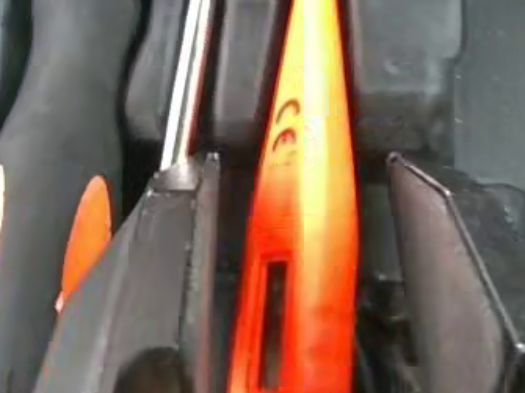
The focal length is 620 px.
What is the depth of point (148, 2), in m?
0.120
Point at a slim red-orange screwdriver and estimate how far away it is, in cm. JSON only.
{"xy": [290, 374], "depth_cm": 7.5}
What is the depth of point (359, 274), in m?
0.090
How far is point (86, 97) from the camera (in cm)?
10.9
